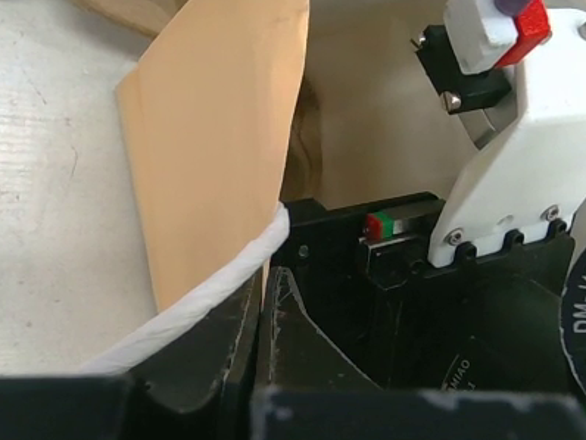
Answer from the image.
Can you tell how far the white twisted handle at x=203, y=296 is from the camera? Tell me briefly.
The white twisted handle at x=203, y=296 sits 12.1 cm from the camera.
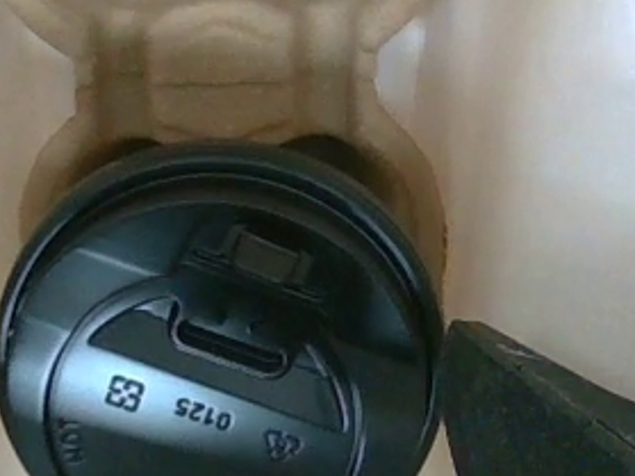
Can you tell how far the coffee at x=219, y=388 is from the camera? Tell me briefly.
The coffee at x=219, y=388 sits 12.6 cm from the camera.
